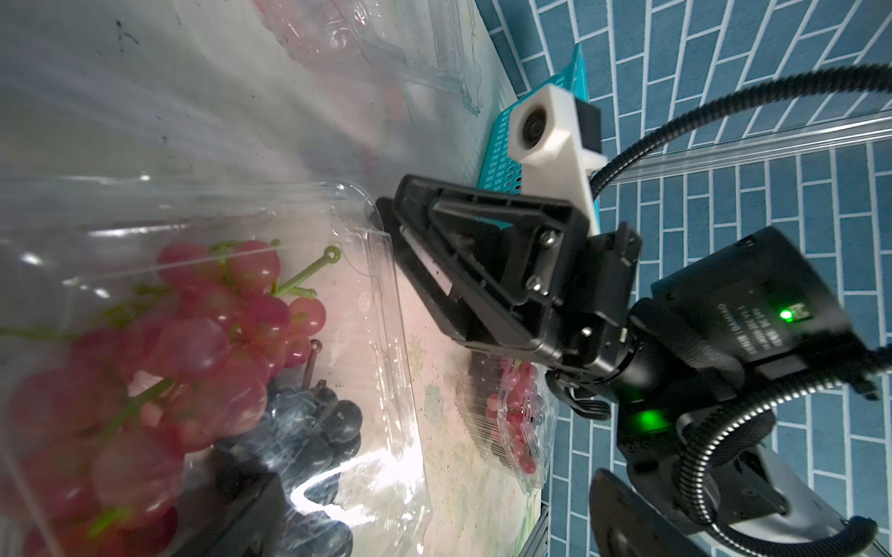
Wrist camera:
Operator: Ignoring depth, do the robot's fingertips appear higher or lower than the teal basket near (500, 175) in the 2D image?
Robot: Lower
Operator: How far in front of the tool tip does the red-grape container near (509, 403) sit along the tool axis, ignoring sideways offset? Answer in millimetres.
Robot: About 171 millimetres
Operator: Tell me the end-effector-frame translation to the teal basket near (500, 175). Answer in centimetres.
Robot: Right by 7.0 centimetres, up by 4.4 centimetres, forward by 30.3 centimetres
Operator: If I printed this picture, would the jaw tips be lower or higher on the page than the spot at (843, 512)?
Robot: Higher
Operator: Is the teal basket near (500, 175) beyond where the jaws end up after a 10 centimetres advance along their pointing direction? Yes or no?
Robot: Yes
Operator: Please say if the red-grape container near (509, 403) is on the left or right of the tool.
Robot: Right
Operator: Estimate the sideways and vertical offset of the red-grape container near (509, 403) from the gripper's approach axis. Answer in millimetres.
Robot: Right by 72 millimetres, down by 142 millimetres
